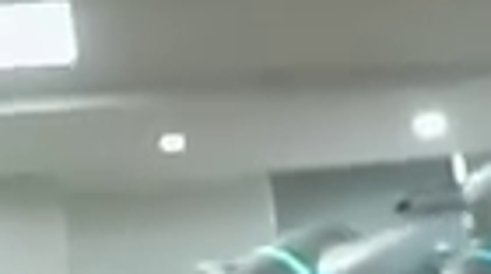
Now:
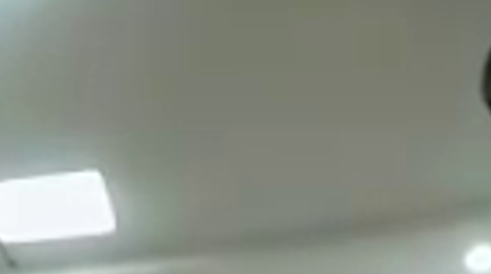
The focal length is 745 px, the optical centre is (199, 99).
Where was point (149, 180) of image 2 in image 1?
[118, 18]
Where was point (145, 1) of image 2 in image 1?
out of view
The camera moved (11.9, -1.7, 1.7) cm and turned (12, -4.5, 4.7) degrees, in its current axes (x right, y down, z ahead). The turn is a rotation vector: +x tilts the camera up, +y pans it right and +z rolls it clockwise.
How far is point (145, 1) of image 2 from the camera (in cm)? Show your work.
Same point in image 1: out of view, so can't triangulate
Estimated depth ≈ 238.9 cm
